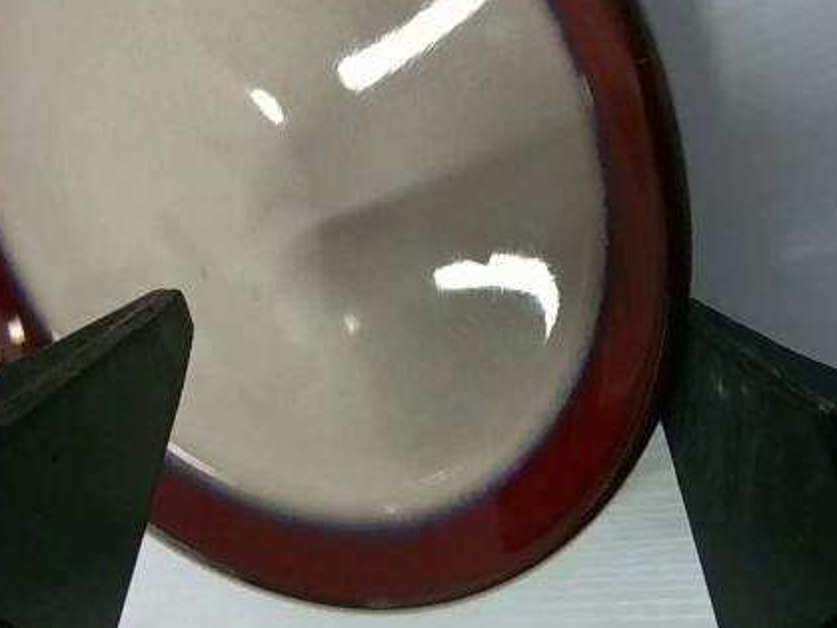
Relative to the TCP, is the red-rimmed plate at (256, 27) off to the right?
nope
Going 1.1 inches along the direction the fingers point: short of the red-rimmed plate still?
yep
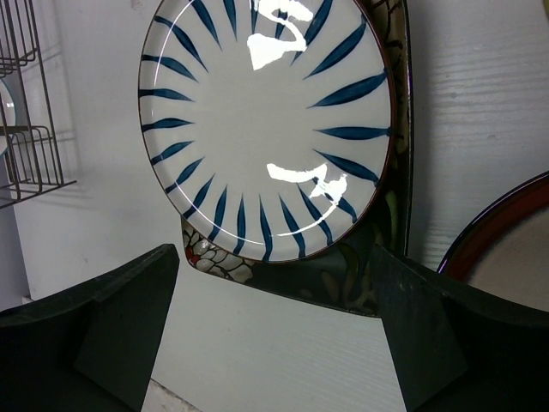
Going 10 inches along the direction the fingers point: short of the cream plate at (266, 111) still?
nope
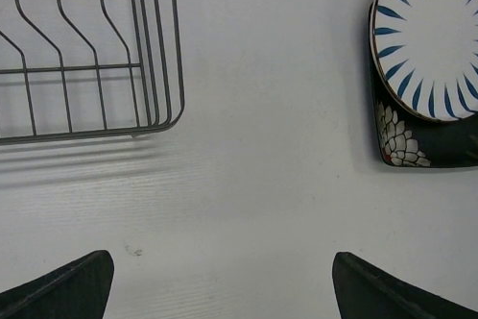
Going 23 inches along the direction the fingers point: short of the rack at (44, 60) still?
nope
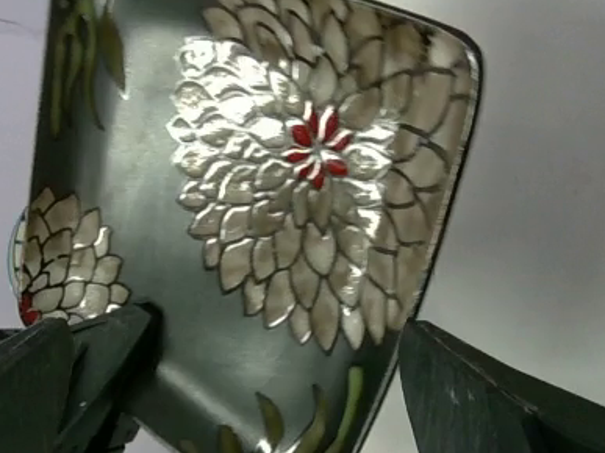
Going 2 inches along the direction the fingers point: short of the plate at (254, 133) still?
yep
